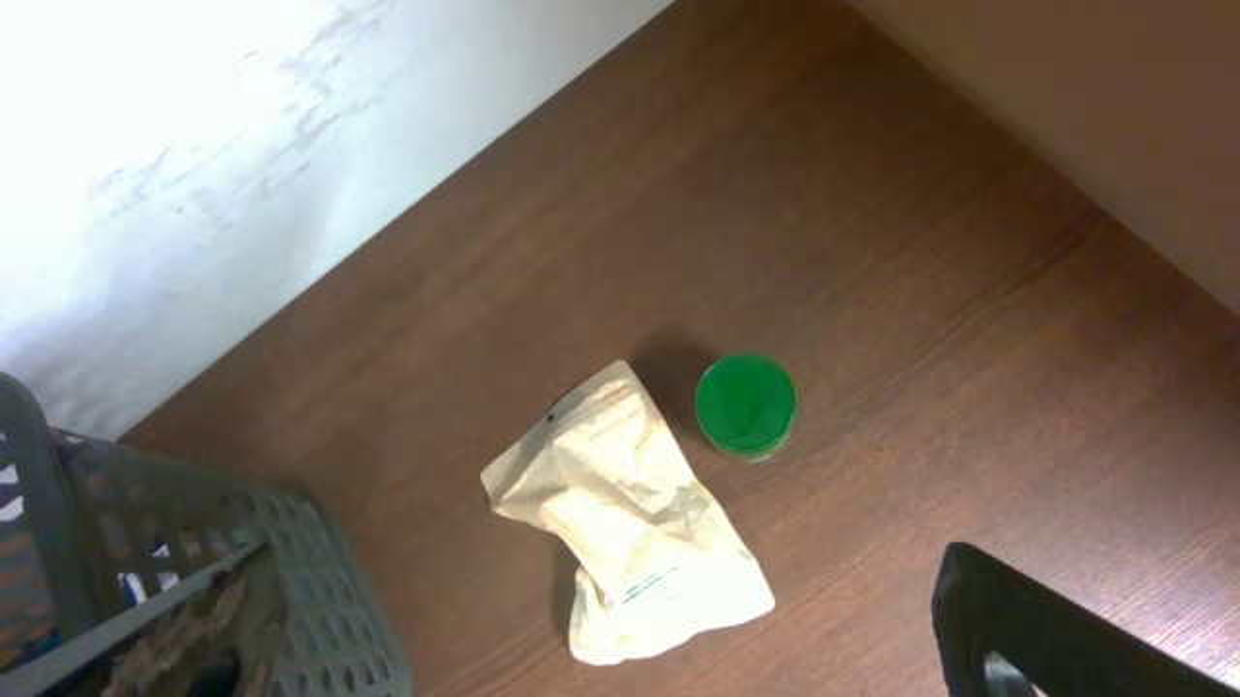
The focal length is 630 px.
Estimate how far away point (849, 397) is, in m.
0.481
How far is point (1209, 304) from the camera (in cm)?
44.2
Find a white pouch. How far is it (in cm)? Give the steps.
Location: (591, 481)
Endpoints: (543, 420), (685, 639)
Size in the image = √((685 - 543)² + (639 - 420)²) = 261 px
Physical size ≈ 19.7 cm
Distance = focal length × physical size / size in the image = 630 × 19.7 / 261 = 47.6 cm
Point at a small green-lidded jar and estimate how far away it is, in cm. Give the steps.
Location: (746, 395)
Endpoints: (745, 355), (745, 457)
Size in the image = 457 - 355 = 102 px
Physical size ≈ 6.8 cm
Distance = focal length × physical size / size in the image = 630 × 6.8 / 102 = 42.0 cm
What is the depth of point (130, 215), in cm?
46.5
